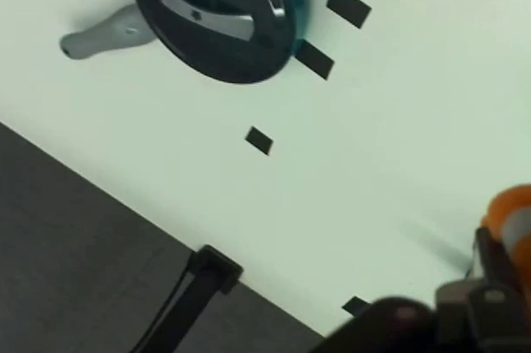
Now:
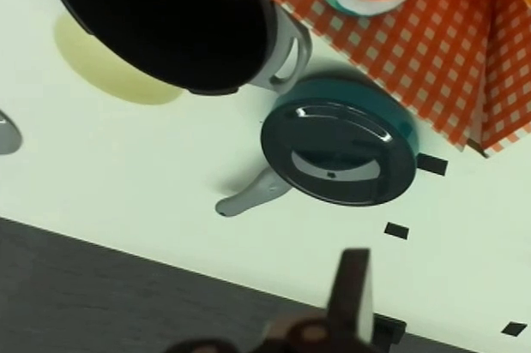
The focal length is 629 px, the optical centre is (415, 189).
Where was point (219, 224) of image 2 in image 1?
[63, 71]
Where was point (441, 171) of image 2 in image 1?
[324, 73]
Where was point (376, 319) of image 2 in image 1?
[209, 254]
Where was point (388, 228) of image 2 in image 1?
[250, 134]
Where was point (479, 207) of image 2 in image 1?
[355, 134]
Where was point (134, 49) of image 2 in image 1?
out of view
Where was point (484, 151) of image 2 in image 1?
out of view
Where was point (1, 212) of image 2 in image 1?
out of view
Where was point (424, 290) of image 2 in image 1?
[271, 230]
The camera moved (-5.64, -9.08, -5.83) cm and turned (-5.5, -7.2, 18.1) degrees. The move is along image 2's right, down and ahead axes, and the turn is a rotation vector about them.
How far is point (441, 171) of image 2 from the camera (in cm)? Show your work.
Same point in image 1: (324, 73)
Lens distortion: small
With the camera's turn undone = (324, 73) rotated by (5.5, 7.2, -18.1) degrees = (360, 34)
Shift in y = 34 - 171 = -137 px
Pixels from centre = 34 - 189 = -155 px
Depth = (focal length × move down - pixels from centre × move ahead) / shift = (629 × (-9.08) - (-155) × (-5.83)) / (-137) = (-5711.32 - 903.65) / (-137) = -6614.97 / (-137) = 48.3 cm
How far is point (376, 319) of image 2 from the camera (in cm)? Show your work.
Same point in image 1: (209, 254)
Lens distortion: small
With the camera's turn undone = (209, 254) rotated by (5.5, 7.2, -18.1) degrees = (313, 239)
Shift in y = 239 - 319 = -80 px
Pixels from centre = 239 - 189 = 50 px
Depth = (focal length × move down - pixels from centre × move ahead) / shift = (629 × (-9.08) - 50 × (-5.83)) / (-80) = (-5711.32 - (-291.5)) / (-80) = -5419.82 / (-80) = 67.7 cm
